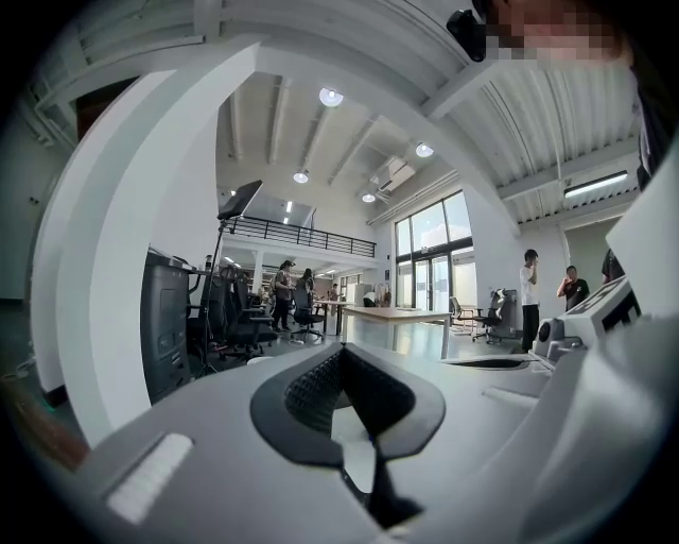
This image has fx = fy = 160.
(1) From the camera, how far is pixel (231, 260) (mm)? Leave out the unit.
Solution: 5255
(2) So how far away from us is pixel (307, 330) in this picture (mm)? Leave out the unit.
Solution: 2852
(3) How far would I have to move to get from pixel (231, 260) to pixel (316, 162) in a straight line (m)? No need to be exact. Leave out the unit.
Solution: 4.84
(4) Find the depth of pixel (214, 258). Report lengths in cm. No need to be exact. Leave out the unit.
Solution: 91
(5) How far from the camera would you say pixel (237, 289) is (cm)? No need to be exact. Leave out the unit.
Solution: 197
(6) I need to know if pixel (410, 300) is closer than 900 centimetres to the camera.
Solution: yes
